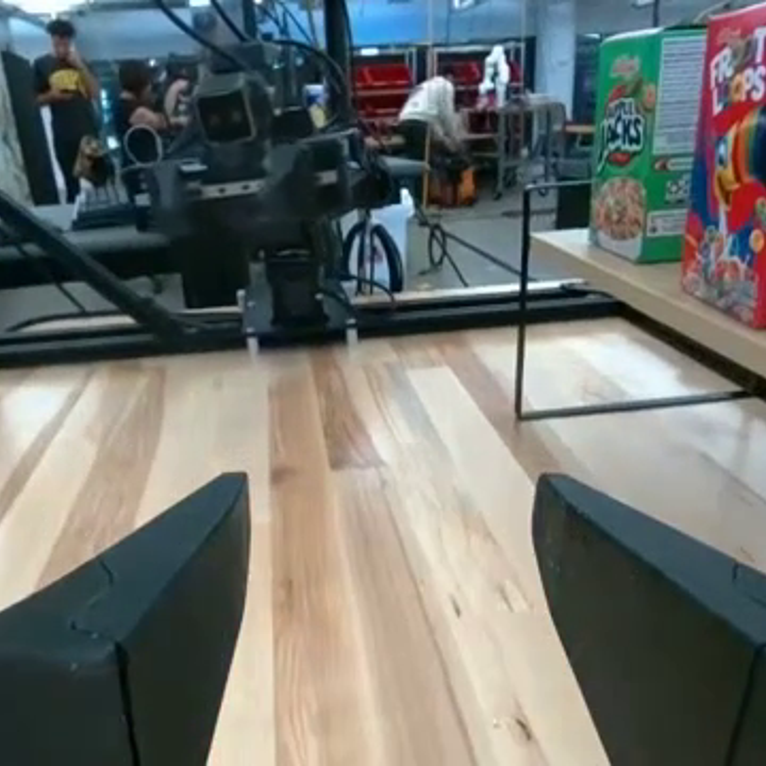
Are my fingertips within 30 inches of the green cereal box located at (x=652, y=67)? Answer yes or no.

yes

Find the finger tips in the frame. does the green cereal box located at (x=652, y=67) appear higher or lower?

higher

